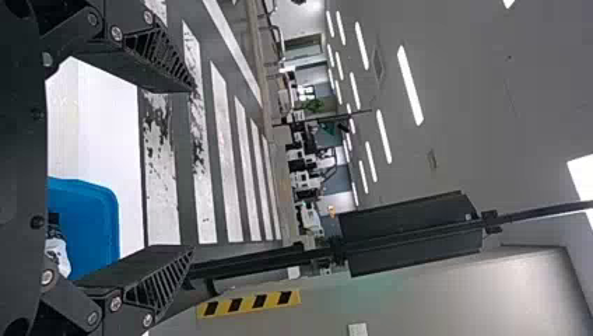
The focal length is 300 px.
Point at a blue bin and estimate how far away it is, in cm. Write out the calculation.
Location: (83, 223)
Edge pixels: (62, 229), (118, 211)
Span in pixels = sqrt((118 - 62)^2 + (229 - 211)^2) = 59 px
Physical span ≈ 7.5 cm
Distance = focal length * physical span / span in pixels = 300 * 7.5 / 59 = 38.1 cm
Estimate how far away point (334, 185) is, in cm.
1304.9
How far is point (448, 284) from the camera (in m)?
2.122
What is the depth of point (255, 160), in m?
5.277
